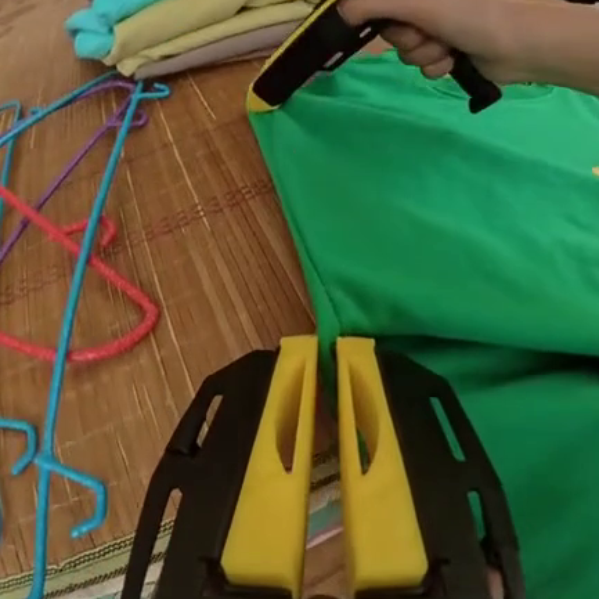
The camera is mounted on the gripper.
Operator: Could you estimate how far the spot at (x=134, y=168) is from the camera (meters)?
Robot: About 0.292m.
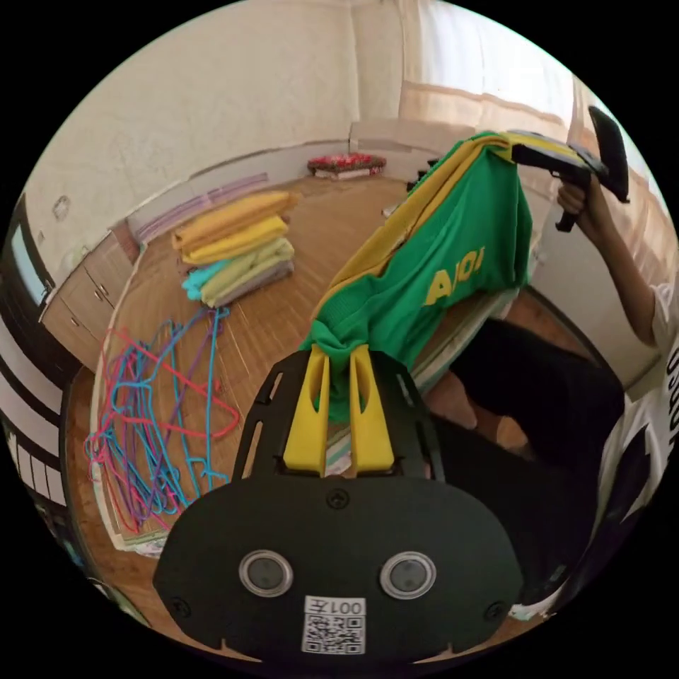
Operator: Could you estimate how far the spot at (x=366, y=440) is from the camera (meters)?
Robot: About 0.069m.
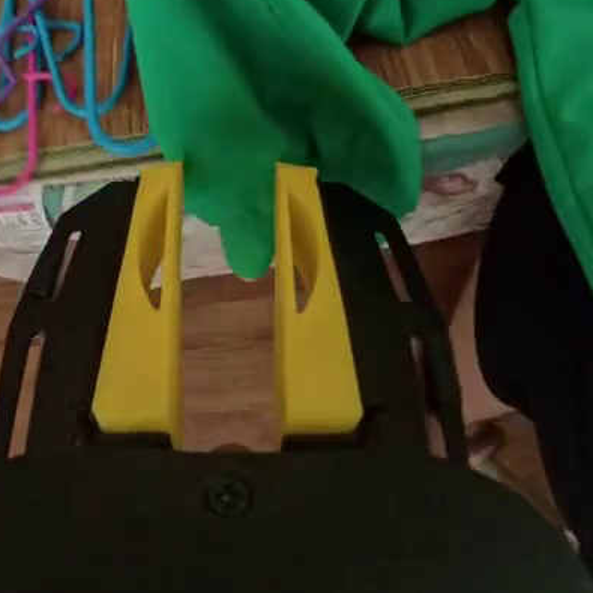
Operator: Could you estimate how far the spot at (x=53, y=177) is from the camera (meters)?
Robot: About 0.203m.
